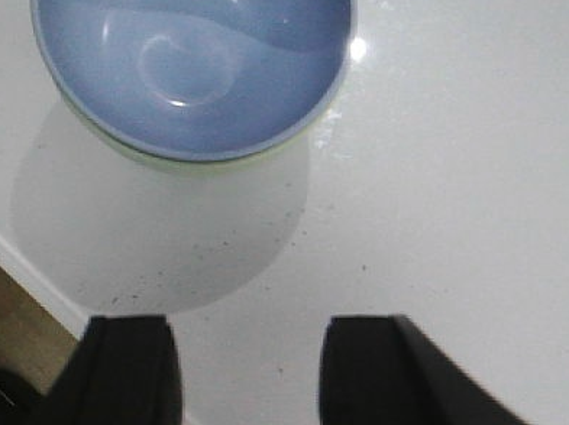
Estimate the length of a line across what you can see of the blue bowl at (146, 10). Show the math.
Physical size ≈ 13.4 cm
Endpoints: (32, 10), (352, 10)
Size in the image = 352 − 32 = 320 px
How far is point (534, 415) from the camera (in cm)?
31.2
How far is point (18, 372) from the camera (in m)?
1.039
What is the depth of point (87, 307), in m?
0.323
